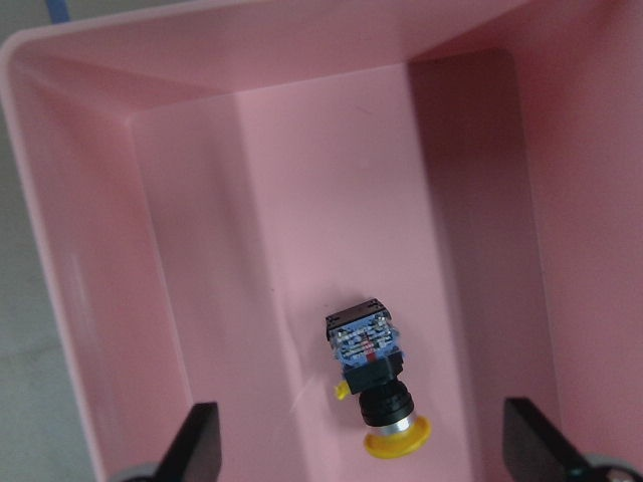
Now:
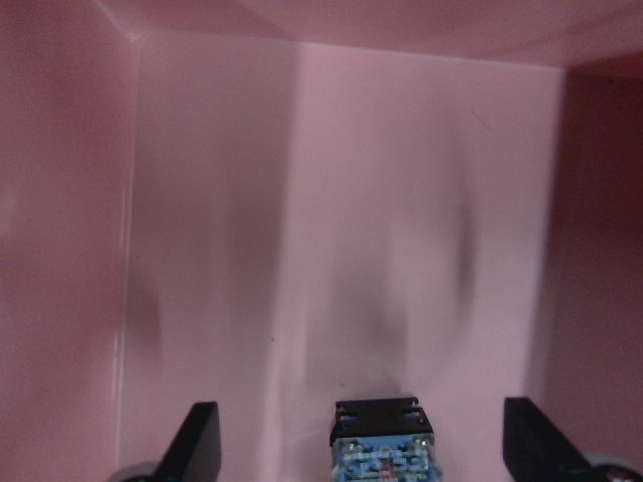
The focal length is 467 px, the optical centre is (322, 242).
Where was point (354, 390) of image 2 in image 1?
[334, 306]
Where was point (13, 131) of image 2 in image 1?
[89, 199]
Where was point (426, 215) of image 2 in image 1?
[347, 180]
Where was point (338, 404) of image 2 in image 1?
[327, 318]
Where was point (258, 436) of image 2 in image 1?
[282, 355]
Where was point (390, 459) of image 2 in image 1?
[365, 333]
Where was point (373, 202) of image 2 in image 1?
[310, 181]
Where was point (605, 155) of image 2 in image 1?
[446, 110]
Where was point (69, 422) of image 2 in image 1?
[160, 374]
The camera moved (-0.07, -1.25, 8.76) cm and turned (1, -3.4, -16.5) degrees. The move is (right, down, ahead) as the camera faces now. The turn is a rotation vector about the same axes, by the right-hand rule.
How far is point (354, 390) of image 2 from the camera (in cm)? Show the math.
Match in image 1: (334, 306)
Lens distortion: small
Corrected for the turn = (334, 306) rotated by (-1, 3.4, 16.5) degrees = (342, 319)
Disparity in y = 319 - 390 = -71 px
Pixels from centre = 319 - 242 = 77 px
Depth = (focal length * move down - pixels from centre * move ahead) / disparity = (467 * (-1.25) - 77 * 8.76) / (-71) = (-583.75 - 674.52) / (-71) = -1258.27 / (-71) = 17.7 cm
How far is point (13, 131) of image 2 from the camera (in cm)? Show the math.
Match in image 1: (89, 199)
Lens distortion: small
Corrected for the turn = (89, 199) rotated by (-1, 3.4, 16.5) degrees = (143, 149)
Disparity in x = 143 - 13 = 130 px
Pixels from centre = 143 - 322 = -179 px
Depth = (focal length * move right - pixels from centre * move ahead) / disparity = (467 * (-0.07) - (-179) * 8.76) / 130 = (-32.69 - (-1568.04)) / 130 = 1535.35 / 130 = 11.8 cm
